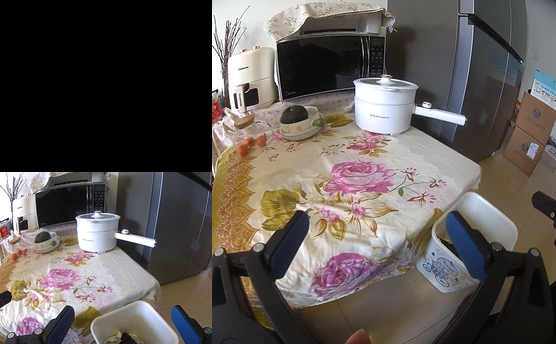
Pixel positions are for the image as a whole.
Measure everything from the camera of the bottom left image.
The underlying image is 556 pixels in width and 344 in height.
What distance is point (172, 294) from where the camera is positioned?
2.322ft

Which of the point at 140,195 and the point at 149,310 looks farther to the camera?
the point at 140,195

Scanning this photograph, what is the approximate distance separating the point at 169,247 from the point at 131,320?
447 millimetres

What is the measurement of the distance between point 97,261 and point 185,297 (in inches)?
27.00

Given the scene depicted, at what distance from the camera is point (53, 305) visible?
0.31 meters

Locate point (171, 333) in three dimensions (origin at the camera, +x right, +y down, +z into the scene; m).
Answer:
(0.197, 0.230, 0.261)

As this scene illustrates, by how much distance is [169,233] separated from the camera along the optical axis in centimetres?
54.1

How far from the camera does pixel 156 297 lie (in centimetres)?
40.8

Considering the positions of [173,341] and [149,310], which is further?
[149,310]

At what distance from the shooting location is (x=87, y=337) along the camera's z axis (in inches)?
13.27

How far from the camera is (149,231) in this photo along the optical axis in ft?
1.84

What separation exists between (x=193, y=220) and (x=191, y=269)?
0.47 m

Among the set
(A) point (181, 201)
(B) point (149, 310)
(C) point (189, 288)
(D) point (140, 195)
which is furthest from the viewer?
(C) point (189, 288)

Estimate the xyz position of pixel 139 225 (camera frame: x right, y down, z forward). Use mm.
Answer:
(189, -196, 644)

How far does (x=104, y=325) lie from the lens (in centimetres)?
35.9

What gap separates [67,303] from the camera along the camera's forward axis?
322mm

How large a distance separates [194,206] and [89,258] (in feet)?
2.18
